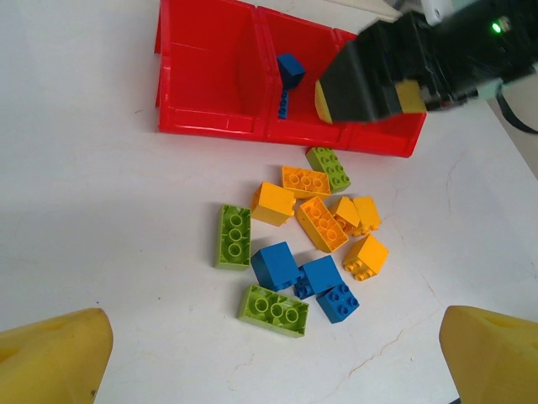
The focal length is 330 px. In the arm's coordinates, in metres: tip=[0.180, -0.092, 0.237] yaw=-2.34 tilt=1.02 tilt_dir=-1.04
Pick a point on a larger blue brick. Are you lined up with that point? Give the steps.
Larger blue brick: at (273, 264)
Where the gripper would land if lowered vertically: (168, 367)
Gap right in the image ~ 0.084 m
Gap up in the image ~ 0.091 m
Image right, in the arm's axes = (cos(yaw), sin(yaw)) = (cos(-2.34), sin(-2.34)) = (-0.696, -0.718)
Image up, in the arm's axes = (-sin(yaw), cos(yaw)) = (0.718, -0.696)
Move = gap right * image right + gap up * image up = 0.084 * (-0.696, -0.718) + 0.091 * (0.718, -0.696) = (0.007, -0.124) m
Goal = tip + move = (0.180, -0.092) + (0.007, -0.124) = (0.187, -0.216) m
Length of the move = sqrt(0.007**2 + (-0.124)**2) = 0.124 m
Lined up (within 0.02 m)? 0.124 >= 0.02, so no
